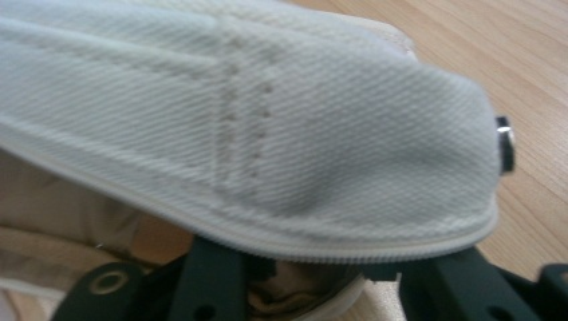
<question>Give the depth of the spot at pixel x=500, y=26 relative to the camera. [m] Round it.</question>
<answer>Approximately 0.16m</answer>
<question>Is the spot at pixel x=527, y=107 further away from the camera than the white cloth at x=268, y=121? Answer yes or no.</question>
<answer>Yes</answer>
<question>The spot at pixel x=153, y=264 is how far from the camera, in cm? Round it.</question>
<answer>Approximately 9cm</answer>
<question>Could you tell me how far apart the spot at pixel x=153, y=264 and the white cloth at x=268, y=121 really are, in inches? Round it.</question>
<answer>Approximately 3in</answer>
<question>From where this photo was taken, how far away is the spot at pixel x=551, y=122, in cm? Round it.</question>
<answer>Approximately 13cm</answer>
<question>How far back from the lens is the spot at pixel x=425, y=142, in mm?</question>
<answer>Approximately 53mm</answer>
